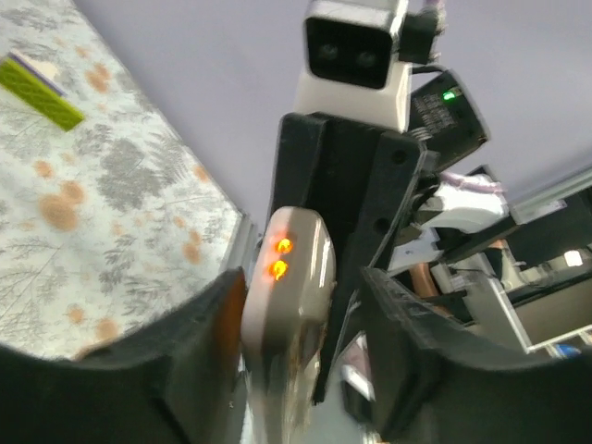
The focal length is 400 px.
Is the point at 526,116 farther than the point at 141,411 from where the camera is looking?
Yes

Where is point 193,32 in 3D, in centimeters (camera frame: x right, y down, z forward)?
(-18.2, -33.7, 71.5)

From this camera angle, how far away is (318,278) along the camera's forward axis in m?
0.12

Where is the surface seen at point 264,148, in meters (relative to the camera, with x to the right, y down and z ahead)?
(-0.064, -0.150, 0.817)

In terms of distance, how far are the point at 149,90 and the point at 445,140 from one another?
0.66 metres

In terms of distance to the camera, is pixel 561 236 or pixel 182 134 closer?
pixel 182 134

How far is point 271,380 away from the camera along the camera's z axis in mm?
114

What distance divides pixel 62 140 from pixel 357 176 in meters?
0.45

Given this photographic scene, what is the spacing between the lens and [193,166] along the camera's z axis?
0.78 m

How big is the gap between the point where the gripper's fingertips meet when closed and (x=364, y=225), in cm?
4.8

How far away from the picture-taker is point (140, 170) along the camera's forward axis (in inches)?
24.42

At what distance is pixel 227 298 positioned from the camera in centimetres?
11.4

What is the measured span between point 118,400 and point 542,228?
1.20 m

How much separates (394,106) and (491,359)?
0.16 meters

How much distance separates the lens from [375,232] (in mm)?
182

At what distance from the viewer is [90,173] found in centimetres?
51.9

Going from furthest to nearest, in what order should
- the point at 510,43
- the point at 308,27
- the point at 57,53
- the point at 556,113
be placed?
the point at 556,113
the point at 510,43
the point at 57,53
the point at 308,27

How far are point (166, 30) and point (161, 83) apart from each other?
95 millimetres

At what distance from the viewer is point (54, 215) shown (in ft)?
1.44

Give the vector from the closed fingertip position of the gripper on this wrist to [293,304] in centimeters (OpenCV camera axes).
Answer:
(-0.4, 0.3, -3.8)

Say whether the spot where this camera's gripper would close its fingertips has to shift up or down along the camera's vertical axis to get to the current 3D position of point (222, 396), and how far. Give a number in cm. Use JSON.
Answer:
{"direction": "down", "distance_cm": 2.8}

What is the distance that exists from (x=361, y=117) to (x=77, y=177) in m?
0.42

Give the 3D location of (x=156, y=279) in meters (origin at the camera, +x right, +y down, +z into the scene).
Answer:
(-0.184, 0.077, 0.532)

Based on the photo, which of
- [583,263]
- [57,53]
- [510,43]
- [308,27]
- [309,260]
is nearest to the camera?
[309,260]

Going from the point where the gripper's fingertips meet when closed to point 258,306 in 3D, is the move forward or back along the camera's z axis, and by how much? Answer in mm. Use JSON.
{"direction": "back", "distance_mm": 38}

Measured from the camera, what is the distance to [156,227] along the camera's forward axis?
0.59 m

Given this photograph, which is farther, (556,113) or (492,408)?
(556,113)
